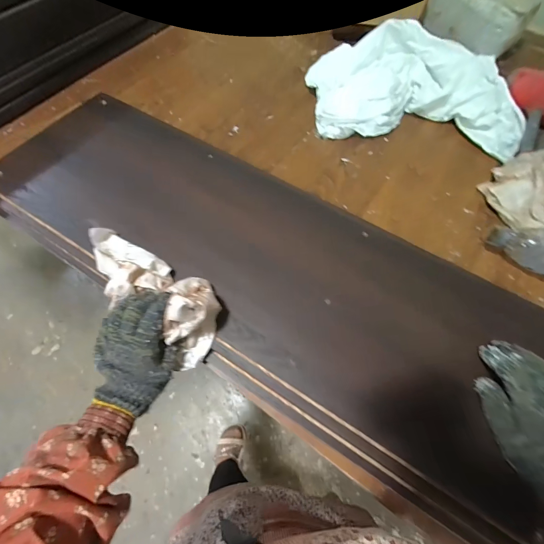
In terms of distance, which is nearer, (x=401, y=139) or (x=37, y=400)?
(x=401, y=139)

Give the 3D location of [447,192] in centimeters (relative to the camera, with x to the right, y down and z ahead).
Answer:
(31.0, -14.2, 51.1)

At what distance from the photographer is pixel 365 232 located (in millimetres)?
445

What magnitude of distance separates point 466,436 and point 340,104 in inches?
22.40

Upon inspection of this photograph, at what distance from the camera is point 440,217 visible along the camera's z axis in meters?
0.490

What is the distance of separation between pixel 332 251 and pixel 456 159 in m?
0.320

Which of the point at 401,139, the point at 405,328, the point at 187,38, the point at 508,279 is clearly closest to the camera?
the point at 405,328

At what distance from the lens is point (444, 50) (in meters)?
0.558

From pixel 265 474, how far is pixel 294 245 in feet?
3.252

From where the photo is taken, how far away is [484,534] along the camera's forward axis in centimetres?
30.0

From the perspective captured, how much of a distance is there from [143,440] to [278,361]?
993 mm

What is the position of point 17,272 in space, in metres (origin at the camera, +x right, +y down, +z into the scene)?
(-1.171, 0.003, 1.328)

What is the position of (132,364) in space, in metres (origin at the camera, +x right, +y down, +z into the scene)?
(-0.151, 0.100, 0.312)

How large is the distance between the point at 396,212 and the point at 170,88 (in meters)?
0.547

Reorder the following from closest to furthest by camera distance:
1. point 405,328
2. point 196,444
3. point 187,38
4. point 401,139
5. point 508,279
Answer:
point 405,328
point 508,279
point 401,139
point 187,38
point 196,444

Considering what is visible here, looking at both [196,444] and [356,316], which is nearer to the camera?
[356,316]

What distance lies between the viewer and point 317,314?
0.413 meters

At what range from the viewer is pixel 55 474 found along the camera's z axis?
24.3 centimetres

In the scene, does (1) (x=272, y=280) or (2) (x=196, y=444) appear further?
(2) (x=196, y=444)

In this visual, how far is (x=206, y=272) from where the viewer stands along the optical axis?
0.408 metres

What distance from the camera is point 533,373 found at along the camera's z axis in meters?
0.314

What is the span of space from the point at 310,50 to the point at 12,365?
159.8 centimetres

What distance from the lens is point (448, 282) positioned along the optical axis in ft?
1.298
